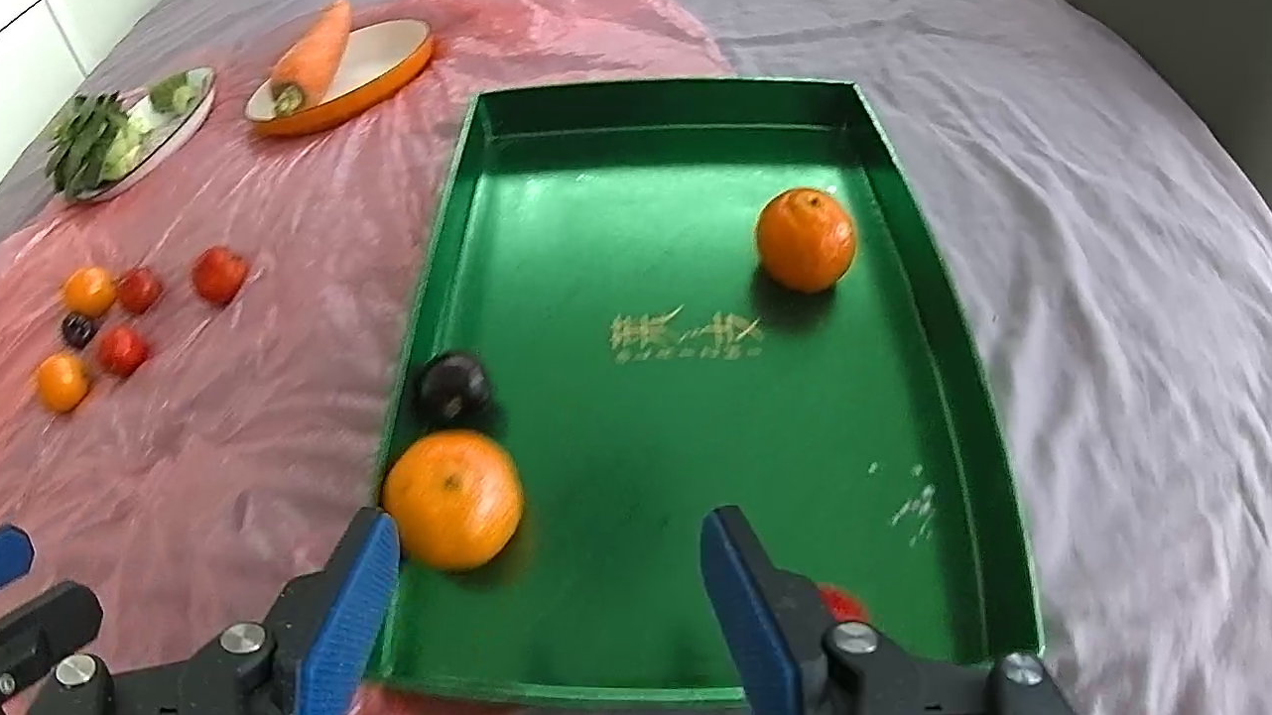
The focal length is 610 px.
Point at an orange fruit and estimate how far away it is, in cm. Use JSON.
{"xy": [453, 497], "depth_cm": 18.1}
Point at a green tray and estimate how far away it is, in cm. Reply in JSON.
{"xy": [663, 385], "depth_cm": 23.2}
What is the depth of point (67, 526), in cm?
23.8
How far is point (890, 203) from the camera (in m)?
0.253
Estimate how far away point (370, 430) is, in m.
0.239
